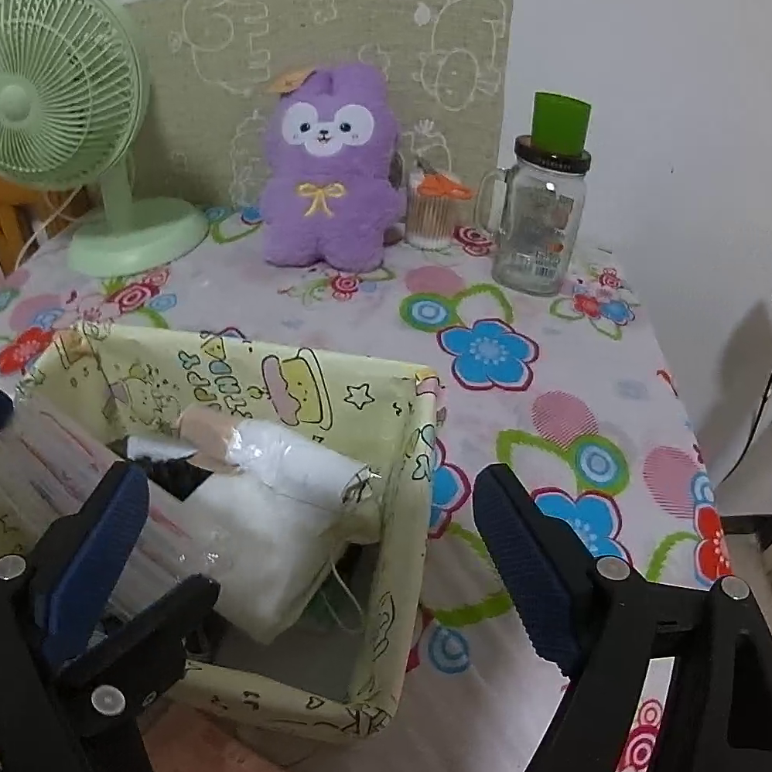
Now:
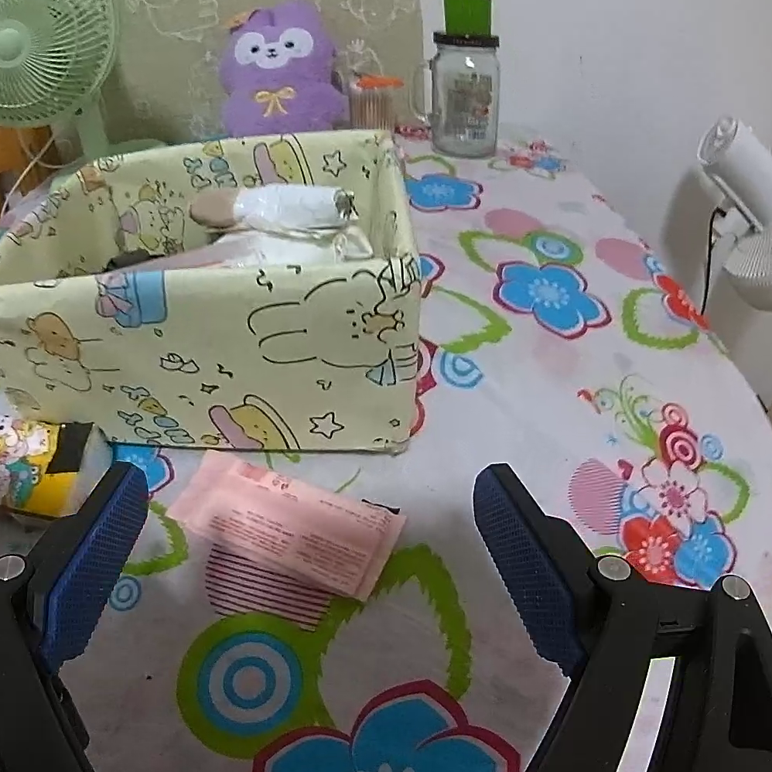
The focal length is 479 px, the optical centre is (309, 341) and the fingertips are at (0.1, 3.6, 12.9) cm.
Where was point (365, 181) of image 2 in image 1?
[394, 418]
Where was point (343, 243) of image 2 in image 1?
[342, 524]
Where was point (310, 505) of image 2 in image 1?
out of view
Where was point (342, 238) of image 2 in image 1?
[342, 520]
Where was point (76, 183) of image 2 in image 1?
[54, 358]
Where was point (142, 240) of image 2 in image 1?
[135, 413]
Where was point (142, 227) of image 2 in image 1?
[134, 401]
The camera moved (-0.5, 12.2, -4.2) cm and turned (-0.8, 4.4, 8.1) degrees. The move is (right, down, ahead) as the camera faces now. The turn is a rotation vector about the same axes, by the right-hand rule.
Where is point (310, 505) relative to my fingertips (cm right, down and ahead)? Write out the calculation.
In image 1: out of view, so can't triangulate
Estimated depth ≈ 18.0 cm
Right of the camera ≈ 0.0 cm
Down from the camera ≈ 6.4 cm
Offset = (right, down, depth) - fingertips = (0.0, 6.4, 18.0) - (0.1, 3.6, 12.9) = (-0.1, 2.8, 5.1) cm
Is that point where the fingertips would close? no
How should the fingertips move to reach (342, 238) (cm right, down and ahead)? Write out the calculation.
In image 1: (342, 520)
Lens distortion: small
With the camera's turn undone = (342, 520) rotated by (0.8, -4.4, -8.1) degrees = (329, 508)
Parallax in y = 508 - 238 = 270 px
Pixels from centre = 508 - 341 = 167 px
Depth = (focal length × move down - pixels from centre × move ahead) / parallax = (479 × 12.2 - 167 × (-4.2)) / 270 = (5843.8 - (-701.4)) / 270 = 6545.2 / 270 = 24.2 cm
Right of the camera = (x - centre x) × depth / focal length = (342 - 309) × 24.2 / 479 = 1.7 cm
Down from the camera = (y - centre y) × depth / focal length = (238 - 341) × 24.2 / 479 = -5.2 cm
Offset = (right, down, depth) - fingertips = (1.7, -5.2, 24.2) - (0.1, 3.6, 12.9) = (1.6, -8.8, 11.3) cm
Is that point where the fingertips would close? no
